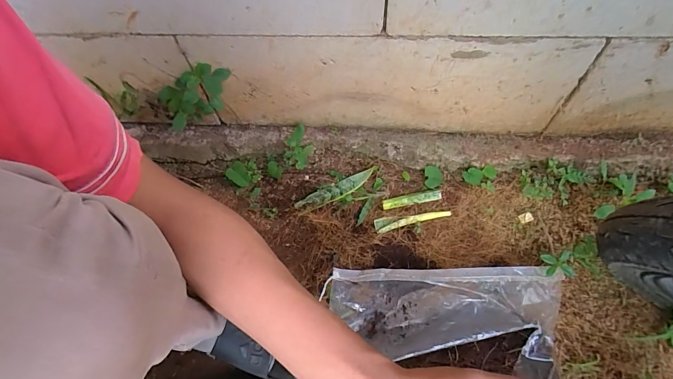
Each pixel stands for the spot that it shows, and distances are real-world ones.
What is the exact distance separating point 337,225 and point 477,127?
305 millimetres

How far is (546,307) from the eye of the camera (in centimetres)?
49.0

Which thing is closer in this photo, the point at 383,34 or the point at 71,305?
the point at 71,305

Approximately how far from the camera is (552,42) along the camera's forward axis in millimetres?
432

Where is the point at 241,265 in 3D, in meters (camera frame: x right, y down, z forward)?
(-0.086, 0.069, 0.300)

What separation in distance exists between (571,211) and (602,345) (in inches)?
8.19

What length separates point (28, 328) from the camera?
0.324 feet

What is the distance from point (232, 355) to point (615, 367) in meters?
0.53

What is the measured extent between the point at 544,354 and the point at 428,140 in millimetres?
370

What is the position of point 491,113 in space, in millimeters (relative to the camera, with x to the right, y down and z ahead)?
(261, -127, 559)

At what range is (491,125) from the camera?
582 mm

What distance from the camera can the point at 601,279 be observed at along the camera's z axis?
519mm

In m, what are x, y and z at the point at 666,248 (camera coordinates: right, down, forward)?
(0.280, 0.050, 0.281)

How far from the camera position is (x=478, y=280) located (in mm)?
509

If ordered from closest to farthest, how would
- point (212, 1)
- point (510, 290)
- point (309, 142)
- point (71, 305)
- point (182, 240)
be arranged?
1. point (71, 305)
2. point (182, 240)
3. point (212, 1)
4. point (510, 290)
5. point (309, 142)

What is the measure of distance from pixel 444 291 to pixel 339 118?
34.5cm

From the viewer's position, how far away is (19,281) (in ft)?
0.33

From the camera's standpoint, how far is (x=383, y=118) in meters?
0.60

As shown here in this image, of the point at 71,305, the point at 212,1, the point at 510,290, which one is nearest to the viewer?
the point at 71,305

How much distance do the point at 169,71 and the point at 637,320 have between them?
0.84 meters

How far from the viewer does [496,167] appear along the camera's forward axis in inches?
23.37

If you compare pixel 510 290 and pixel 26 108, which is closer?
pixel 26 108

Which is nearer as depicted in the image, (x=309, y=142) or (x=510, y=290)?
(x=510, y=290)
